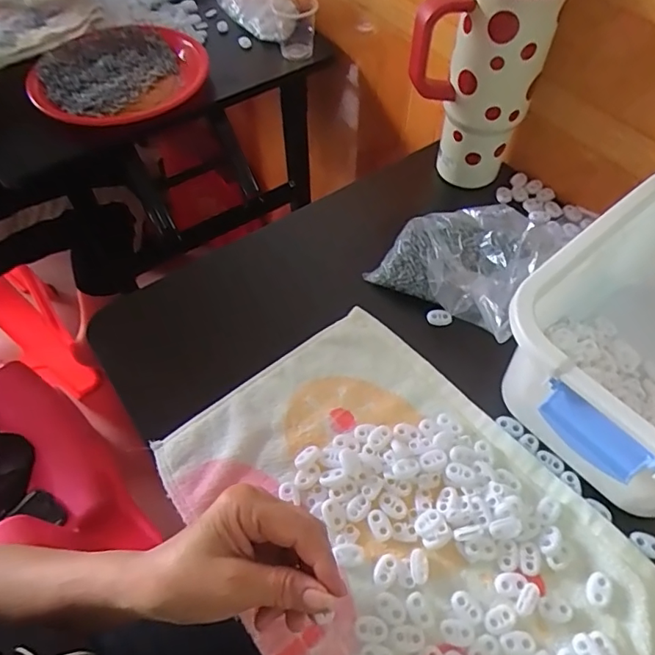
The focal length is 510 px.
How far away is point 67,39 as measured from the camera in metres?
0.764

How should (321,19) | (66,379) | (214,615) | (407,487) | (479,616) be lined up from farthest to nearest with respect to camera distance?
(66,379) > (321,19) > (407,487) > (479,616) > (214,615)

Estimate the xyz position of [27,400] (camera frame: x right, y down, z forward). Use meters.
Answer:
(-0.565, 0.138, 0.965)

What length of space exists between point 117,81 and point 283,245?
0.322 m

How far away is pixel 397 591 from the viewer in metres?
0.352

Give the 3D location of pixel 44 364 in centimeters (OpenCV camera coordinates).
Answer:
(-65.9, 8.6, 119.3)

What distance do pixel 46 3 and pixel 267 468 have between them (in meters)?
0.894

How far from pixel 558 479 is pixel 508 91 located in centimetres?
35.3

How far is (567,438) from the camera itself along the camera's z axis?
1.115 ft

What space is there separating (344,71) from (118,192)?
1.558 ft

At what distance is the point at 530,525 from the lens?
372 mm

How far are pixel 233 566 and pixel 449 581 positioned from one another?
16.0 cm

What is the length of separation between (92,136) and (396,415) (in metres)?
0.521

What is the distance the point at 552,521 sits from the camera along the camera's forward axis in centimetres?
37.5

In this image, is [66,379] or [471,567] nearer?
[471,567]

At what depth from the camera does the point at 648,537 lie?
1.217ft

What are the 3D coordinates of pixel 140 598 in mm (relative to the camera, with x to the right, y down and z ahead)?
(-107, 156, 295)

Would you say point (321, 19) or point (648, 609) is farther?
point (321, 19)

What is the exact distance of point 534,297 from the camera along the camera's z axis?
35.2cm

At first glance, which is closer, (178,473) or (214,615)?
(214,615)

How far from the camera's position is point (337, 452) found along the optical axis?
399mm

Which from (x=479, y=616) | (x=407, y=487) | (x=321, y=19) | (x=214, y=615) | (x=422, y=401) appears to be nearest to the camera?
(x=214, y=615)

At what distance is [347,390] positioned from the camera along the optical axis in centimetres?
43.8
